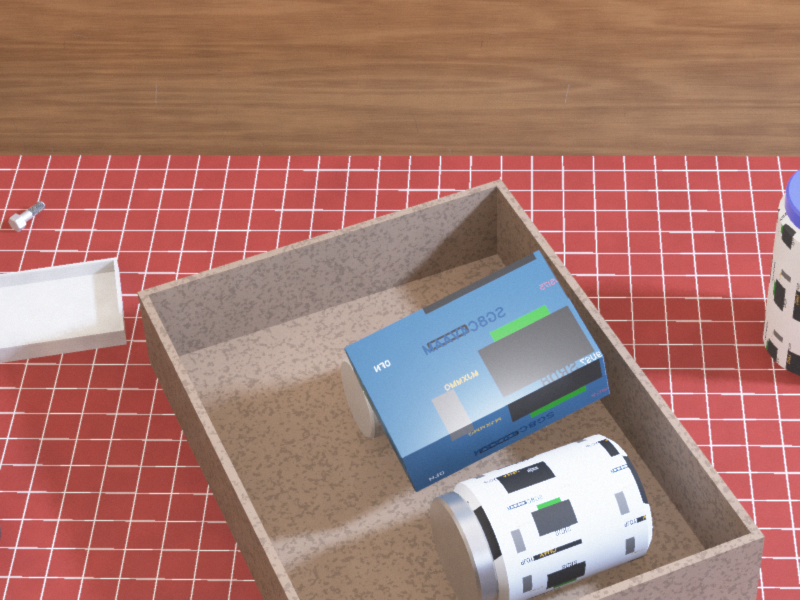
How wide should I open the fingers to get around the box at pixel 479,370 in meters? Return JSON.
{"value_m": 0.15}
In this picture, how far from the camera is the bolt at pixel 25,216 in meters? Return JSON.
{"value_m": 1.65}
Give the 3D distance separating the jar at pixel 542,522 and the box at pixel 479,370. I need it in meters. Return JSON.
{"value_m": 0.11}
